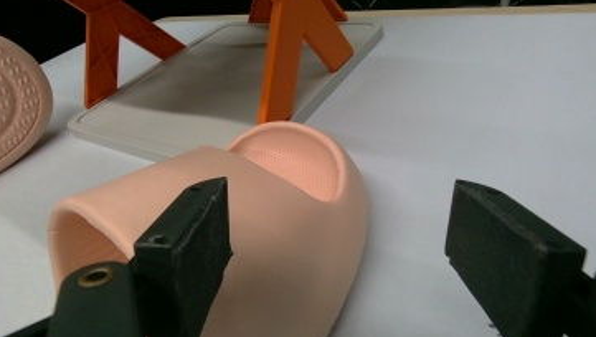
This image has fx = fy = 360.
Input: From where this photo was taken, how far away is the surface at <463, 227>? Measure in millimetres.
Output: 92 mm.
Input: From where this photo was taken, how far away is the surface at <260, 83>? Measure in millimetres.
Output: 335 mm.
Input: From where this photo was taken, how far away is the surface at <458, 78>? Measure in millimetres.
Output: 285 mm.
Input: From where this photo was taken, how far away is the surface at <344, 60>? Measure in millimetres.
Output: 317 mm.
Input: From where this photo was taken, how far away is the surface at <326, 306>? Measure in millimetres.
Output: 140 mm.
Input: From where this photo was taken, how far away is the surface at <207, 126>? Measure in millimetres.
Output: 295 mm.
